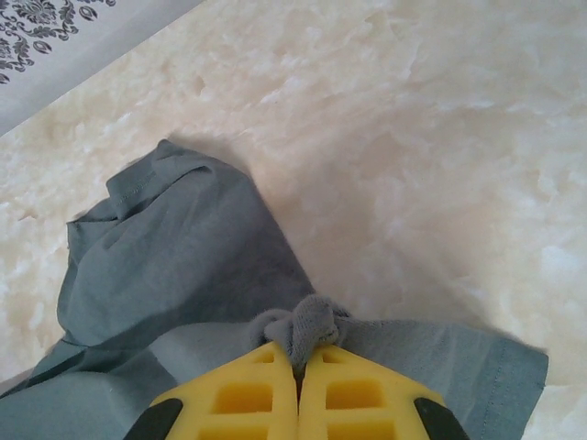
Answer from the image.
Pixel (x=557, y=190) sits 21 centimetres from the camera.
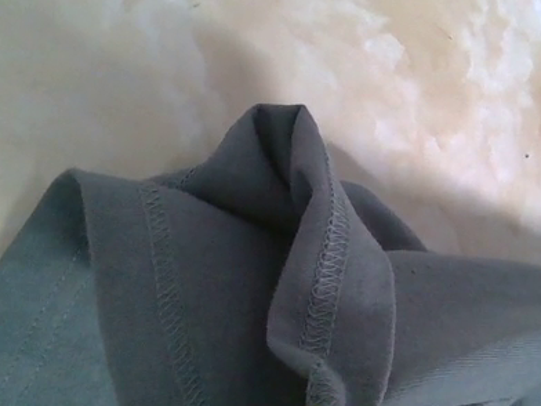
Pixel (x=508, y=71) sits 26 centimetres from the camera.
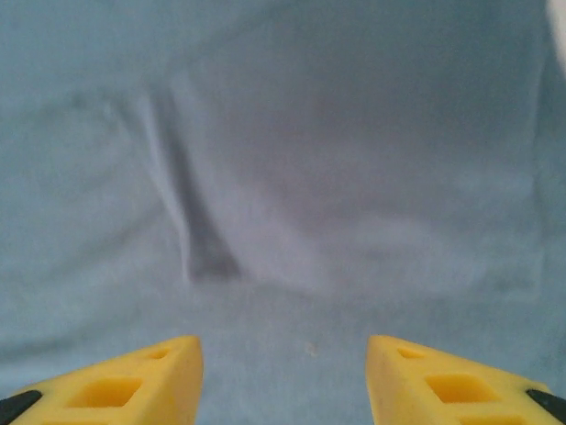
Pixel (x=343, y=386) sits 20 centimetres from the camera.
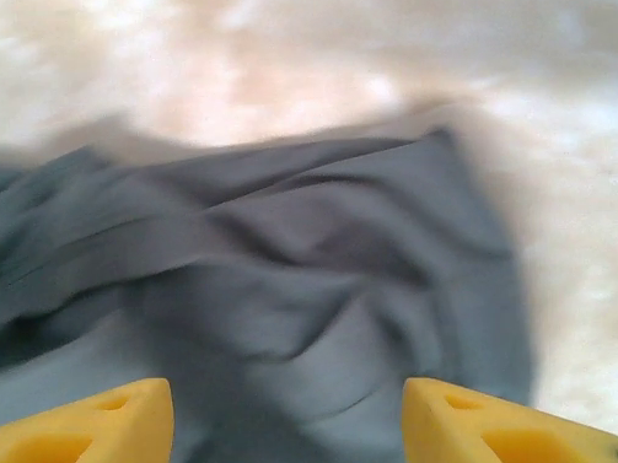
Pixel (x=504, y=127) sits 23 centimetres from the camera.
